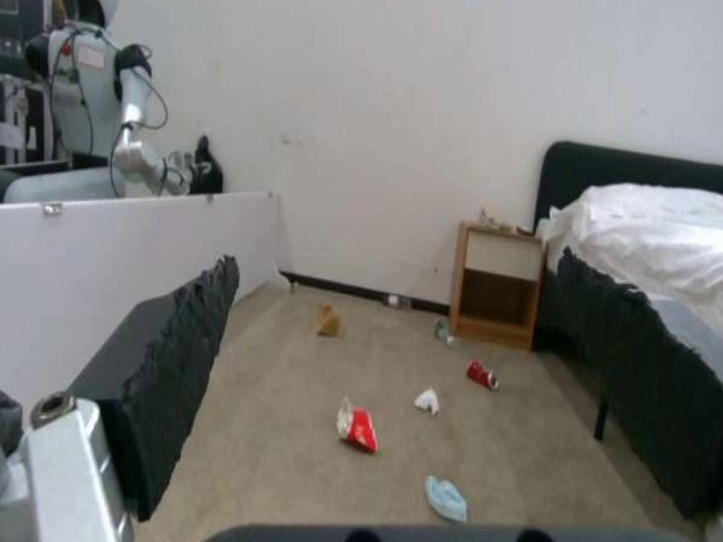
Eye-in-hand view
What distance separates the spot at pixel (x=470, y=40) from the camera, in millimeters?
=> roughly 2126 millimeters
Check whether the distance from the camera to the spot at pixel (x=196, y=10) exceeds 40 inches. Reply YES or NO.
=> YES
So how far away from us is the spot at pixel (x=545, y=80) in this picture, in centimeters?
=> roughly 209.0 centimeters
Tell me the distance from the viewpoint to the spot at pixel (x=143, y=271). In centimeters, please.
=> roughly 119.0 centimeters
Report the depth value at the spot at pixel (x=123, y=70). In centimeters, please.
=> roughly 155.7 centimeters
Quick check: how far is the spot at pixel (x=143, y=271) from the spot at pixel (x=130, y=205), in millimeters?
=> roughly 167 millimeters
